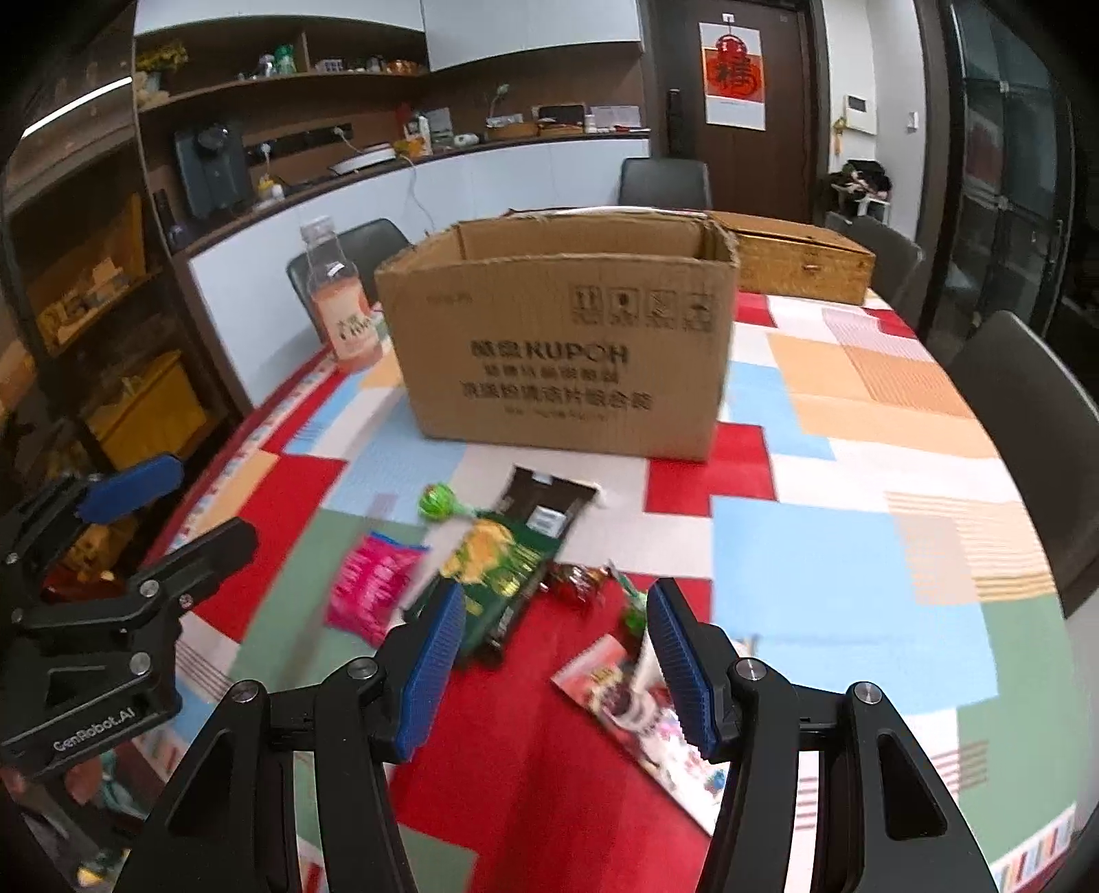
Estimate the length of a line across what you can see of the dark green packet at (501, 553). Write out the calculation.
True span ≈ 5.0 cm
Edge pixels: (470, 530), (540, 583)
Span in pixels = √((540 - 470)² + (583 - 530)²) = 88 px
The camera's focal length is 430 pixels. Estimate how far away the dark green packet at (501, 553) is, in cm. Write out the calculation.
Depth = focal length · true span / span in pixels = 430 · 5.0 / 88 = 24.4 cm
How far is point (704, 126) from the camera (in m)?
1.617
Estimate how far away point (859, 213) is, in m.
1.343
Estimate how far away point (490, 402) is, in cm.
30.1
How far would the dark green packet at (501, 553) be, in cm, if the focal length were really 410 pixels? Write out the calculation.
Depth = focal length · true span / span in pixels = 410 · 5.0 / 88 = 23.3 cm
